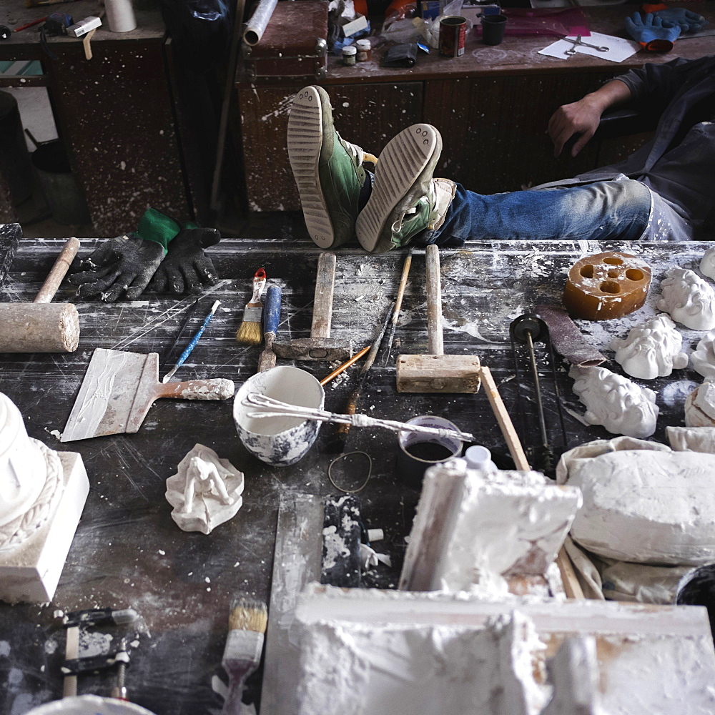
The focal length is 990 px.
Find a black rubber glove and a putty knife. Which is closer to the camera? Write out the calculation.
Black rubber glove: pixel (118, 269), depth ≈ 155.5 cm
Putty knife: pixel (129, 393), depth ≈ 136.5 cm
Depths: 136.5 < 155.5
Closer: putty knife
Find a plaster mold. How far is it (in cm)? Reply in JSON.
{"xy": [485, 528], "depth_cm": 103.0}
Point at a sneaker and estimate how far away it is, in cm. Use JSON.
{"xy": [324, 169], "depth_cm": 155.0}
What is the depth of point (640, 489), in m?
1.144
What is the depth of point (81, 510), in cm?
122.7
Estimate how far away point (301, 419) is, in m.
1.266
